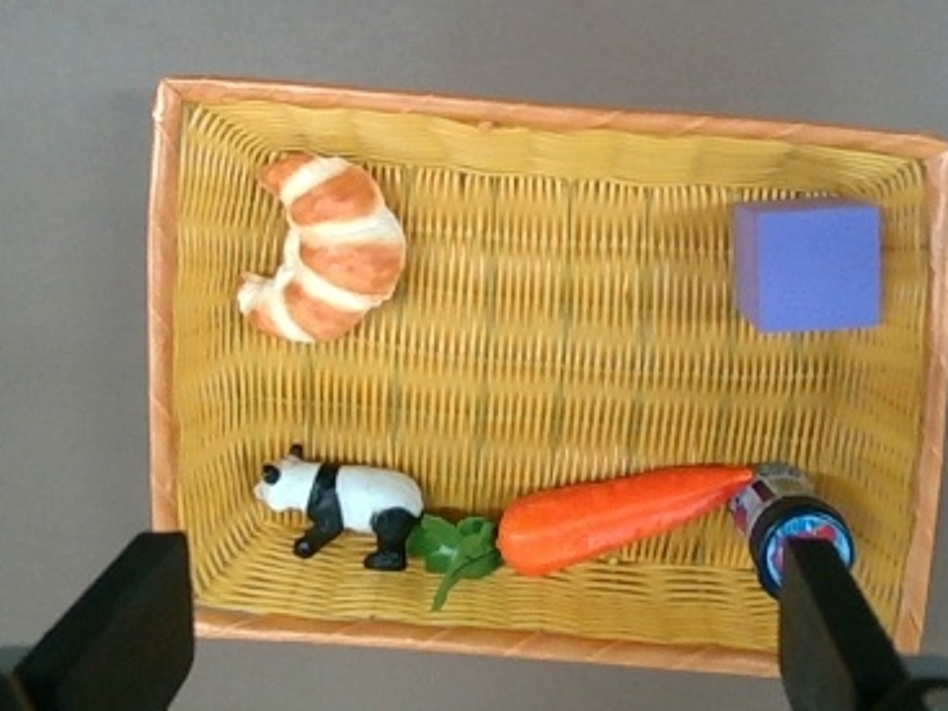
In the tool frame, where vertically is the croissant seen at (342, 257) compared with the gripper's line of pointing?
13 mm up
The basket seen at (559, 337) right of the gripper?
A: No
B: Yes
B
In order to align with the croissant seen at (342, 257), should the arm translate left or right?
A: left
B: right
A
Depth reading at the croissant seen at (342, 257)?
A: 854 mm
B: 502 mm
B
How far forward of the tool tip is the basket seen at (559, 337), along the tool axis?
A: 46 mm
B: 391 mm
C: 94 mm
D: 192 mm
B
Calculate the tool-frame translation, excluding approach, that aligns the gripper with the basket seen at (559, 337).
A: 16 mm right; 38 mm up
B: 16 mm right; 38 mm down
B
